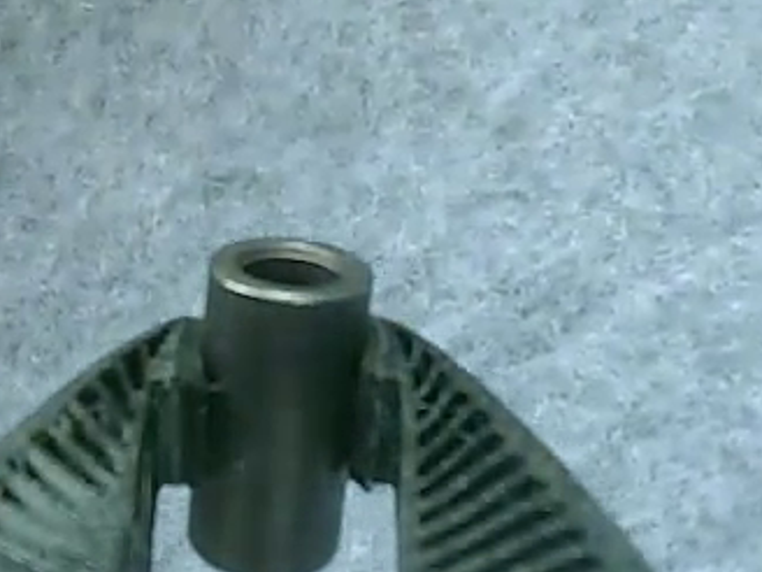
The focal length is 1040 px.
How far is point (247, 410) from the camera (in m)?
0.115
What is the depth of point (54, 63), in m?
0.239
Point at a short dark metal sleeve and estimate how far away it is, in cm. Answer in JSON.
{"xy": [286, 329], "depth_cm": 11.2}
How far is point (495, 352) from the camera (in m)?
0.191
